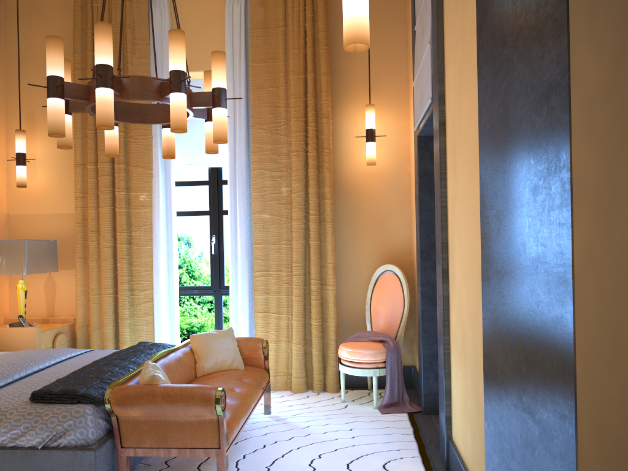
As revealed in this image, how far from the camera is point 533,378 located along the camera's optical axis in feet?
3.22

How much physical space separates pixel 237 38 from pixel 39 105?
2.05 m

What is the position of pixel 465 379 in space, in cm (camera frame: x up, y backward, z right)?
(-66, -271, 76)

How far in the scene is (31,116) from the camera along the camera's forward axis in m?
5.28

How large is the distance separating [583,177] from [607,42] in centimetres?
18

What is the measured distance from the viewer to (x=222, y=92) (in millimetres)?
3191

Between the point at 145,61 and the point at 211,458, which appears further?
the point at 145,61

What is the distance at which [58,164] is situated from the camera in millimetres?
5264

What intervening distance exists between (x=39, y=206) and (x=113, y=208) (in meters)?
0.83

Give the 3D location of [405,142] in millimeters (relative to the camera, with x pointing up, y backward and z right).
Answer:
(963, -5019, 846)

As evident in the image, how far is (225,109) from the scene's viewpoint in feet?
10.5

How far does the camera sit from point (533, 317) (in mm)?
978

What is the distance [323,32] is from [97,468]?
12.8ft

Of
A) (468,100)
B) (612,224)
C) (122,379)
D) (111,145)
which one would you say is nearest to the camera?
(612,224)

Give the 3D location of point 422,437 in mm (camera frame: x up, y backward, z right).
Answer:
(-1306, -3725, 741)

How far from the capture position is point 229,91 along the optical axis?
5030 mm

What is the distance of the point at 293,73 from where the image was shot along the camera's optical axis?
16.0ft

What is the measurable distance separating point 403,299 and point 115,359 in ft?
7.89

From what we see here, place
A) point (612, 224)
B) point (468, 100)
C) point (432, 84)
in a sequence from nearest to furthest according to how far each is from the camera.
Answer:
point (612, 224)
point (468, 100)
point (432, 84)

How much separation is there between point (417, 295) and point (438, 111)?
1.70 m

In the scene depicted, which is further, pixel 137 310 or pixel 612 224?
pixel 137 310

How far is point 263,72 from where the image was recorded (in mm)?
4961

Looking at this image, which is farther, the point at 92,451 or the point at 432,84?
the point at 432,84
